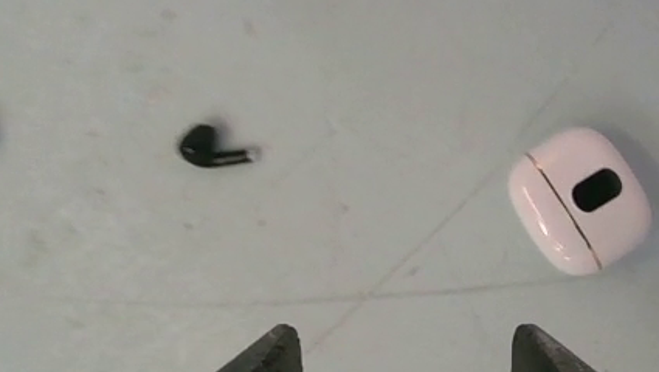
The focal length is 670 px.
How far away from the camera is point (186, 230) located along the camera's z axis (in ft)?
0.99

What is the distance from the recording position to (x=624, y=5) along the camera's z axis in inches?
10.59

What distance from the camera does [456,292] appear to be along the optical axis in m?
0.27

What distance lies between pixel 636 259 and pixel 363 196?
0.12m

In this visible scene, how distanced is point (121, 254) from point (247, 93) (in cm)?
9.1

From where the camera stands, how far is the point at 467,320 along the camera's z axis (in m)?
0.27

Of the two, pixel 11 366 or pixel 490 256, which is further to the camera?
pixel 11 366

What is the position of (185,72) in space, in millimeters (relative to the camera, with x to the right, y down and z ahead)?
(-62, -49, 308)

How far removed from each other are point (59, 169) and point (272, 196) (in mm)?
100

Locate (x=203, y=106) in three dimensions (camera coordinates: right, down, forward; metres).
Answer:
(-0.054, -0.034, 0.305)

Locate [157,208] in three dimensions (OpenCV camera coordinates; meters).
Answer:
(-0.075, 0.011, 0.305)

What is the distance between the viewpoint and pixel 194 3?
0.31 m

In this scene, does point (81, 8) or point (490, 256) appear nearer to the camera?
point (490, 256)

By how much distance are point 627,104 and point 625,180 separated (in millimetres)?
41

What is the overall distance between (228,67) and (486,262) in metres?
0.14

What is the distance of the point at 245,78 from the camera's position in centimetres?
30.2

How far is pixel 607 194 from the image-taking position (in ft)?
0.79

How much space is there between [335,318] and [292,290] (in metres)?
0.02

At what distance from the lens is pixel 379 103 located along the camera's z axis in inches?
11.32

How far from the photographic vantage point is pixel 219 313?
11.56 inches

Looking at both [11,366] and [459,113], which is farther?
[11,366]

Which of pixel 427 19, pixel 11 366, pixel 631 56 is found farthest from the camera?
pixel 11 366

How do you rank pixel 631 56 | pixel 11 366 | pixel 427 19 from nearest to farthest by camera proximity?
pixel 631 56 < pixel 427 19 < pixel 11 366
